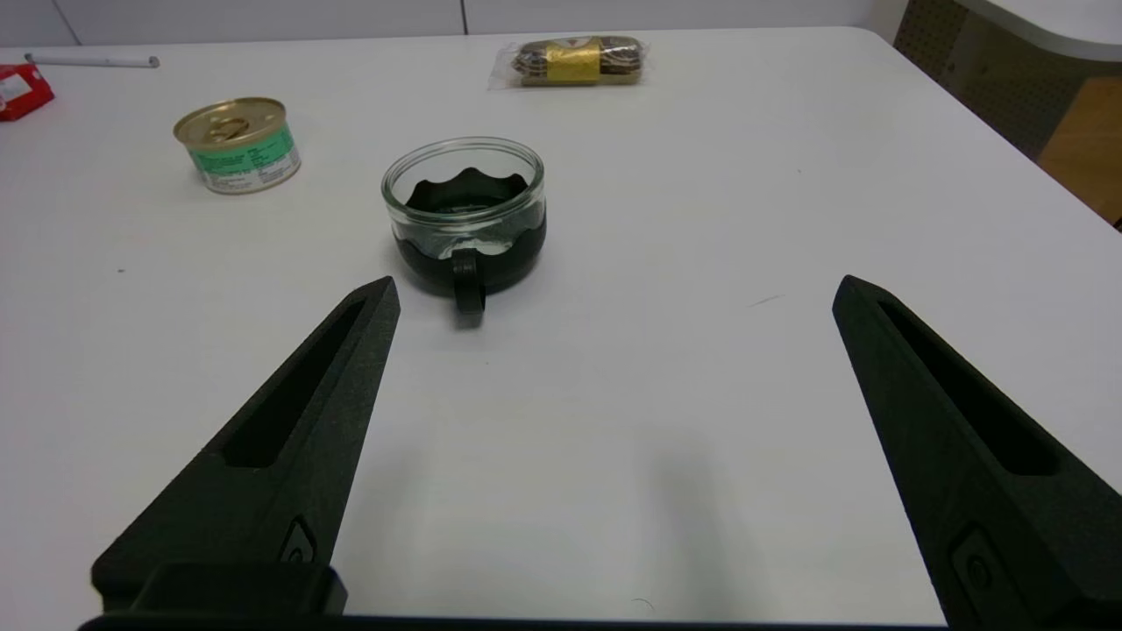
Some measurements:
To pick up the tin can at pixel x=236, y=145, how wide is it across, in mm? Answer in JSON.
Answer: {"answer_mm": 64}
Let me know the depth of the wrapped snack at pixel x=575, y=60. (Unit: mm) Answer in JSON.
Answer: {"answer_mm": 510}
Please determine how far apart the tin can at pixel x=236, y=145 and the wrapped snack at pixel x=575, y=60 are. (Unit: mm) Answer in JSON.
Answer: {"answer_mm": 289}
